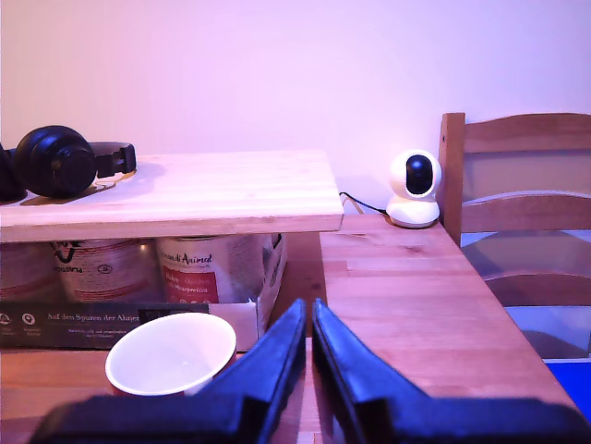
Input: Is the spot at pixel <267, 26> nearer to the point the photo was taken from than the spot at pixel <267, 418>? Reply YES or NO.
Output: NO
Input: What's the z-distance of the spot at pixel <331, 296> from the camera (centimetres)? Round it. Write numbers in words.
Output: forty-nine centimetres
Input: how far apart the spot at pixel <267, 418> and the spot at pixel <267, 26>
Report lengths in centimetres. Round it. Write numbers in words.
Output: sixty-nine centimetres
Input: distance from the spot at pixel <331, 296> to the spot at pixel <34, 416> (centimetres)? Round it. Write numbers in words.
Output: thirty centimetres
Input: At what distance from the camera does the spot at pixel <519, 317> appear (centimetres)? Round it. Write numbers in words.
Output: eighty-one centimetres
